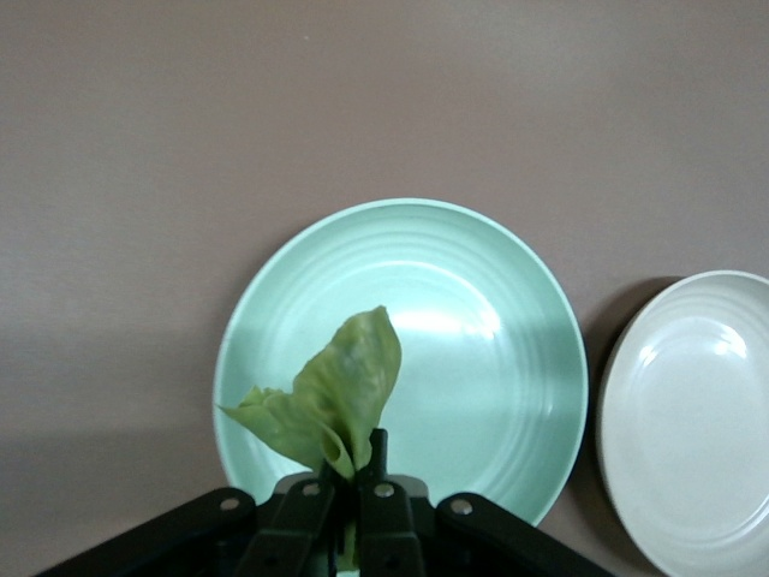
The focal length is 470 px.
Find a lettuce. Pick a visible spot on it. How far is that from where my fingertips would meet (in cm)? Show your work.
Where the fingertips would meet: pixel (359, 469), depth ~ 16.4 cm
Lettuce: pixel (331, 403), depth ~ 14.4 cm
Forward = object depth - fingertip depth = 14.4 - 16.4 = -2.0 cm
Right of the fingertips ~ -0.7 cm
Down from the fingertips ~ -2.8 cm
Total distance = sqrt(forward**2 + right**2 + down**2) = sqrt((-2.0)**2 + (-0.7)**2 + (-2.8)**2) = 3.5 cm
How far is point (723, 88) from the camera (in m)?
0.338
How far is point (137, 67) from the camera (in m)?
0.237
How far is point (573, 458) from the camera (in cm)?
25.8
